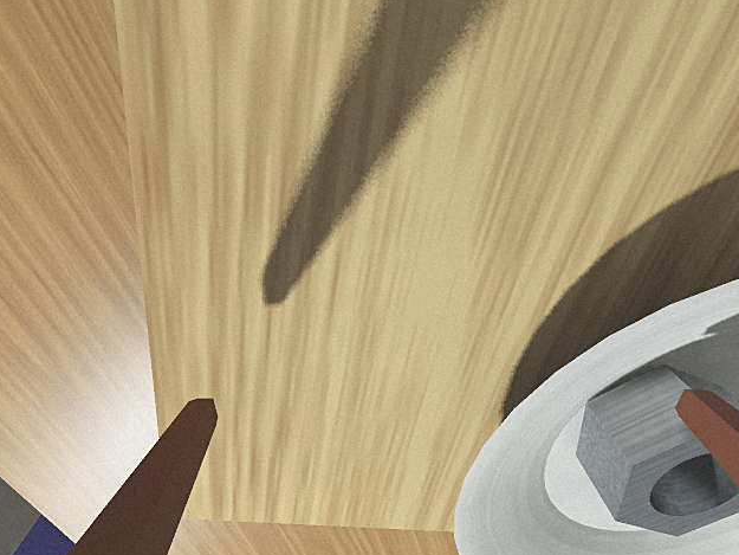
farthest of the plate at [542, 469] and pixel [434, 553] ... Pixel [434, 553]
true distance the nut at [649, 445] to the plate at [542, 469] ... 4 cm
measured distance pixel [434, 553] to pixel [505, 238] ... 13 cm
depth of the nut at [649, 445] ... 9 cm
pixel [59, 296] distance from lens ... 9 cm
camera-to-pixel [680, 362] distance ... 11 cm
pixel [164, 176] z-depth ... 8 cm
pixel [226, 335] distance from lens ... 10 cm
